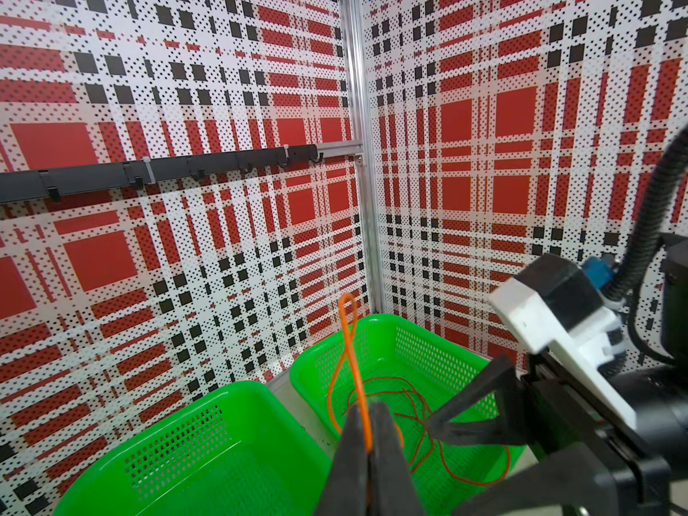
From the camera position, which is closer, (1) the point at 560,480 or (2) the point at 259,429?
(1) the point at 560,480

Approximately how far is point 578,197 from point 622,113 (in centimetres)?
12.9

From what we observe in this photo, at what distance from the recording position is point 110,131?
435 millimetres

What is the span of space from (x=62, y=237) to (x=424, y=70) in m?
0.681

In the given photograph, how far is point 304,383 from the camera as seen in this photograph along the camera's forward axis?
542 millimetres

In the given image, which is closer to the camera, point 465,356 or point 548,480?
point 548,480

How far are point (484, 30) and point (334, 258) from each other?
0.558 meters

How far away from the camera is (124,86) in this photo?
1.429 feet

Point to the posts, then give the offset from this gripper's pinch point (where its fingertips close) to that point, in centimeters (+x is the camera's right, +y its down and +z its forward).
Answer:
(358, 133), offset (3.3, -35.1, 65.3)

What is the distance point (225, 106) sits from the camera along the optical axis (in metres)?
0.533

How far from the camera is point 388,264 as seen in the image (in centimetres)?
85.1

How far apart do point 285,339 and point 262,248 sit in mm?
230

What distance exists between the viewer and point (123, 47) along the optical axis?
0.427 m

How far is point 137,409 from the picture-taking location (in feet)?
1.768

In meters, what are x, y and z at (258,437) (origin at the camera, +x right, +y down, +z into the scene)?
(-0.146, 0.291, 0.518)

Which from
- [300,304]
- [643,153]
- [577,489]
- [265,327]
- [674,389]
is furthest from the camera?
[300,304]

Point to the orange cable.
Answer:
(358, 380)

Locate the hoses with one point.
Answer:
(655, 188)

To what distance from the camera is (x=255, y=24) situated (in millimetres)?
543

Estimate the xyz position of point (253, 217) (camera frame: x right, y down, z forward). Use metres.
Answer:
(-0.183, -0.078, 0.616)
